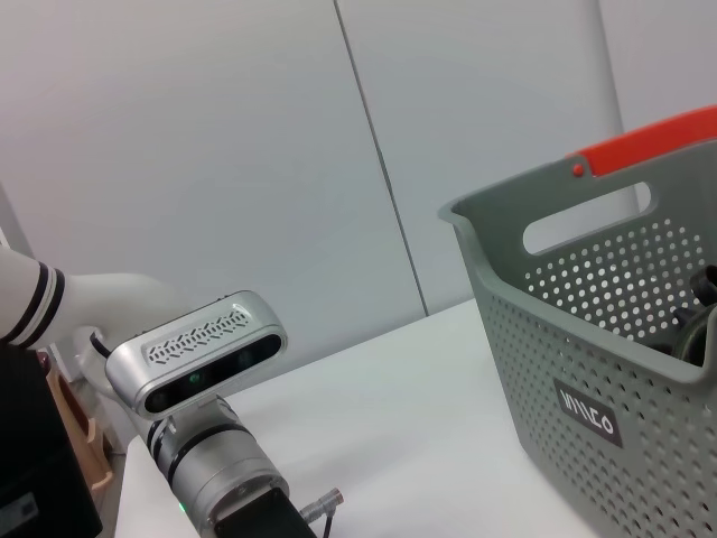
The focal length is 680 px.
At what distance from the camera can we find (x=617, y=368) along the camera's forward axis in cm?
30.6

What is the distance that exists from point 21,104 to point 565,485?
642 millimetres

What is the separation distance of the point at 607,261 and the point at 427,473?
219 millimetres

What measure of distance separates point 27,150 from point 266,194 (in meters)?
0.254

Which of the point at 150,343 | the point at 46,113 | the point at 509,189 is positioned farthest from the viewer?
the point at 46,113

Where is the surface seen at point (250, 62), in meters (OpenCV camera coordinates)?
(-0.128, -0.234, 0.758)

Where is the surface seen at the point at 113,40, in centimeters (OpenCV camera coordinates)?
(-26.5, -24.4, 72.2)

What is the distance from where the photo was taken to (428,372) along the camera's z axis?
2.312 ft

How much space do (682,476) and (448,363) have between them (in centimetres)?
42.3

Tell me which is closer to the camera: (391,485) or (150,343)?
(150,343)

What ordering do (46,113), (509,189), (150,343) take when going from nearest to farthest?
(150,343), (509,189), (46,113)

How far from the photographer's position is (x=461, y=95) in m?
0.822

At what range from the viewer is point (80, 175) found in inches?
29.22

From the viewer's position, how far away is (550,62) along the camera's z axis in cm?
83.6

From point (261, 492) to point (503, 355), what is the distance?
0.592ft

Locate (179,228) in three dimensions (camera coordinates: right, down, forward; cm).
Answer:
(-21.2, -5.1, 77.6)

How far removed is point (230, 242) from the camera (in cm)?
79.3

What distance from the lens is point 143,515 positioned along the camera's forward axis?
2.010 ft

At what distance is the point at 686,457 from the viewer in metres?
0.283

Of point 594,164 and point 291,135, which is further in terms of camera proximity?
point 291,135

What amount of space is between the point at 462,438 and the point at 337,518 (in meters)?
0.123

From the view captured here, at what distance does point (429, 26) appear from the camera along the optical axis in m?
0.794

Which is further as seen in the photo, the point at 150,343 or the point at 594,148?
the point at 594,148
